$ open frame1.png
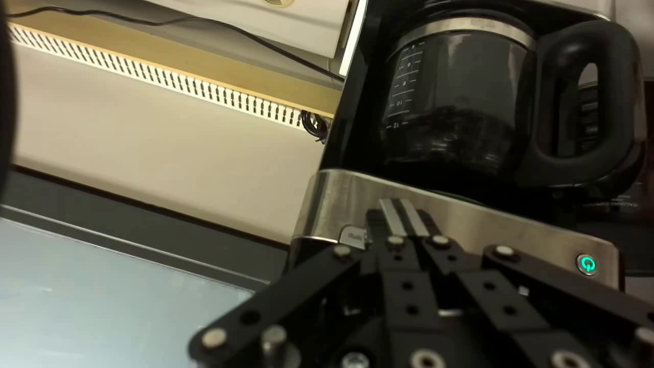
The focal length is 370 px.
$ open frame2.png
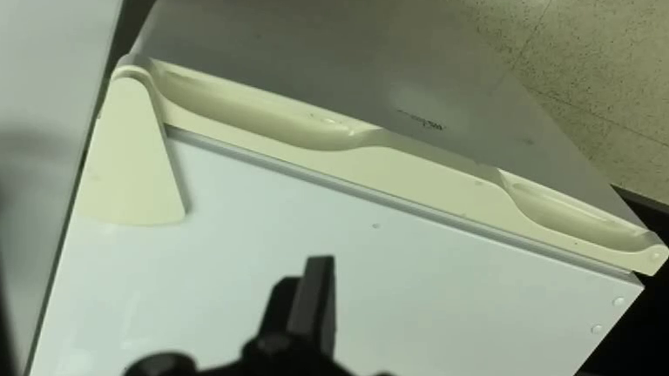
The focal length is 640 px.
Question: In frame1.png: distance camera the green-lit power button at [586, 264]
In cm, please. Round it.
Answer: 21 cm

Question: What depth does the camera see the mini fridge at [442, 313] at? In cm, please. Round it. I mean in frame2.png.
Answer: 52 cm

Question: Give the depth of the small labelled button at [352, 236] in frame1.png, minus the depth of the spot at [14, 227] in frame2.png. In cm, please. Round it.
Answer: -41 cm

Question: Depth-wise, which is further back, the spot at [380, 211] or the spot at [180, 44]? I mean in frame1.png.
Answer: the spot at [180, 44]

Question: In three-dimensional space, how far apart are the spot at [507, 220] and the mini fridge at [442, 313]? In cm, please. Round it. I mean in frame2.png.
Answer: 10 cm

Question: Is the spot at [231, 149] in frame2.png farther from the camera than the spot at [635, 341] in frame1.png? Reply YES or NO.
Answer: YES

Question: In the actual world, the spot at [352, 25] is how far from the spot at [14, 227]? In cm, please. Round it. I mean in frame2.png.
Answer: 38 cm

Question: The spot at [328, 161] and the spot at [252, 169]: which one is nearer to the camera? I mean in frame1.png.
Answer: the spot at [328, 161]

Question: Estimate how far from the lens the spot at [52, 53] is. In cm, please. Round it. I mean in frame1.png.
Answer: 65 cm

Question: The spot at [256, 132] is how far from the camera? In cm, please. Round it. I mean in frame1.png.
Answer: 64 cm

